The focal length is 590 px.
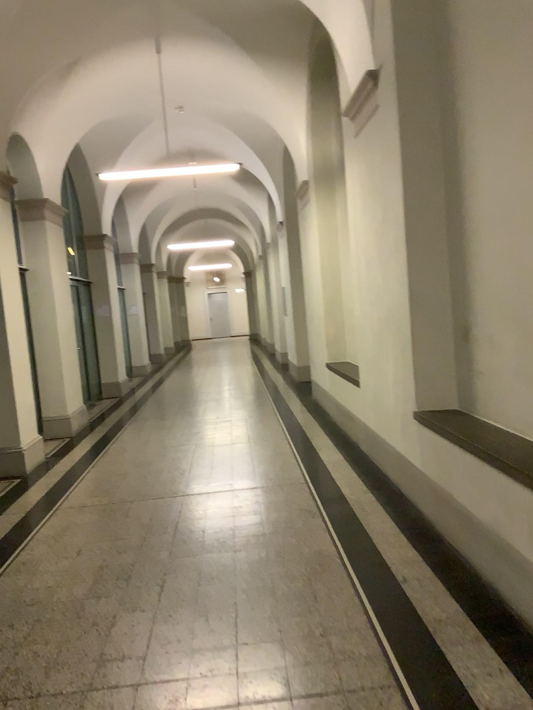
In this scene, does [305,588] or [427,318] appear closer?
[305,588]

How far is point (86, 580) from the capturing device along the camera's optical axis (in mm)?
3361

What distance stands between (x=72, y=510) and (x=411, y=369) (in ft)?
9.16

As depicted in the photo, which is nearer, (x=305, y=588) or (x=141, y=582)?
(x=305, y=588)

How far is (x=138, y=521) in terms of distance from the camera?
4223 millimetres

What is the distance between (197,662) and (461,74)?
331 centimetres

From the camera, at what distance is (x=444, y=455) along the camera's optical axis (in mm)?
3477

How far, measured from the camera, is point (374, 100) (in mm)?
4203

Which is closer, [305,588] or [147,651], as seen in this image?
[147,651]

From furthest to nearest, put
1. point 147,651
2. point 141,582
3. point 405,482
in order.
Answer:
point 405,482, point 141,582, point 147,651

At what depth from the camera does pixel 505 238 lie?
299 cm

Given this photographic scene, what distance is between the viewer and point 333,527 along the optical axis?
3.85 m

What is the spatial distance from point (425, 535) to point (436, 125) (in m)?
2.55

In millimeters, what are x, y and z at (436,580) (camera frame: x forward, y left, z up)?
(3027, -872, -1190)

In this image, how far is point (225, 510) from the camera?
4301mm

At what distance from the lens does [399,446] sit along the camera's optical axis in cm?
438

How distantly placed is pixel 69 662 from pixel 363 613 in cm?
133

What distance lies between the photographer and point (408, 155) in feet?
12.4

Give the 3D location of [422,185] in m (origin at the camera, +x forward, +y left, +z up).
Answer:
(3.77, -1.00, 1.03)

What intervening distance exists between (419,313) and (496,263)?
814 mm

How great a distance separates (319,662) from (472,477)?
48.6 inches

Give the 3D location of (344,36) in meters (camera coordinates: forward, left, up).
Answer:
(4.32, -0.58, 2.27)

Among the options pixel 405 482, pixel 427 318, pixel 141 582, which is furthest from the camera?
pixel 405 482
